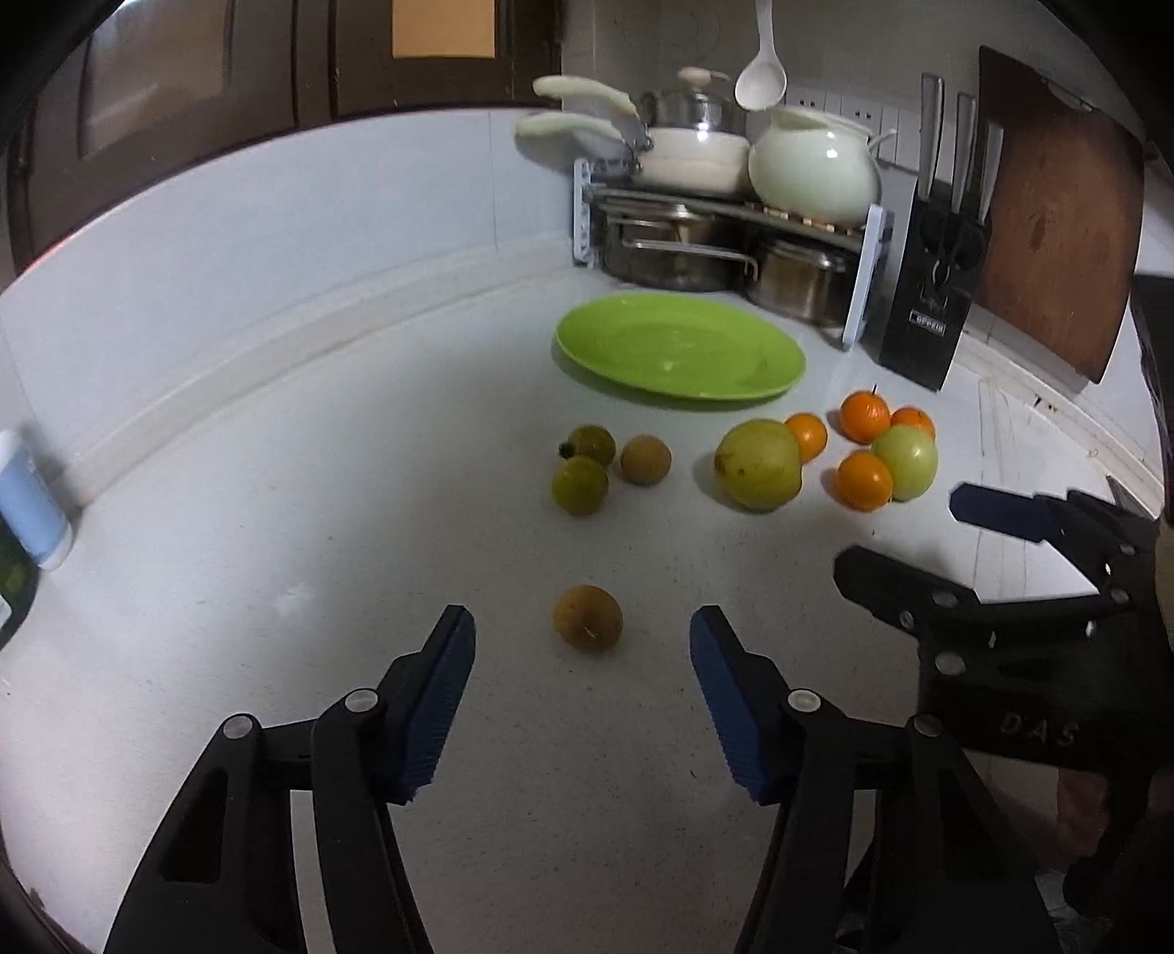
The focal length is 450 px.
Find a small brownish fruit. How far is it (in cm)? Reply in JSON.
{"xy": [588, 617], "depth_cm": 17.3}
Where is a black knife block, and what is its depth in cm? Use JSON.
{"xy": [939, 276], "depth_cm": 30.3}
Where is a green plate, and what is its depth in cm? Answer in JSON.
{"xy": [679, 346], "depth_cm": 39.0}
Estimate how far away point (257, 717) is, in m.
0.15
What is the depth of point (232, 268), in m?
0.29
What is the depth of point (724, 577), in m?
0.21
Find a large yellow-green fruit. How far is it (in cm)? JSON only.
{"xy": [756, 459], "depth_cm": 22.0}
